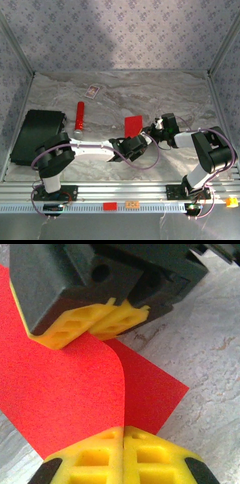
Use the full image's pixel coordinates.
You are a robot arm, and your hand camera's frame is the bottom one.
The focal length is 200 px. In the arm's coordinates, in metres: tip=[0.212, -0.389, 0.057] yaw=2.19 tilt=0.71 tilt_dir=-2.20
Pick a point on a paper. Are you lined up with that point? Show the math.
Paper: at (47, 394)
Where the gripper would land if it went straight down: (137, 429)
Error right in the image ~ -0.062 m
Error up in the image ~ 0.023 m
Image right, in the arm's axes = (cos(yaw), sin(yaw)) = (cos(2.19), sin(2.19)) = (-0.580, 0.814)
Image up, in the arm's axes = (-sin(yaw), cos(yaw)) = (-0.814, -0.580)
Move = error right * image right + error up * image up = -0.062 * (-0.580, 0.814) + 0.023 * (-0.814, -0.580) = (0.017, -0.064) m
Goal = tip + move = (0.212, -0.389) + (0.017, -0.064) = (0.229, -0.453) m
Distance to move = sqrt(0.017**2 + (-0.064)**2) = 0.066 m
Lined up (within 0.02 m)? 0.066 >= 0.02, so no
